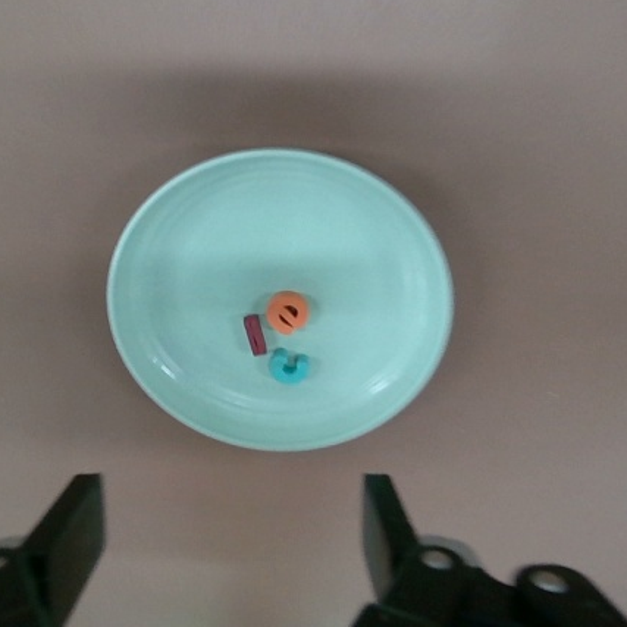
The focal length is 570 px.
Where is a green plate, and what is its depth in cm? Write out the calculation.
Position in the image: (253, 223)
Opposite edges: (107, 299), (451, 299)
Size in pixels = 451 − 107 = 344 px
True size ≈ 19.8 cm
Depth = focal length × true size / size in pixels = 570 × 19.8 / 344 = 32.8 cm
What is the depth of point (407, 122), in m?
0.302
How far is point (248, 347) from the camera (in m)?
0.360
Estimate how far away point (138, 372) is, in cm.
34.5
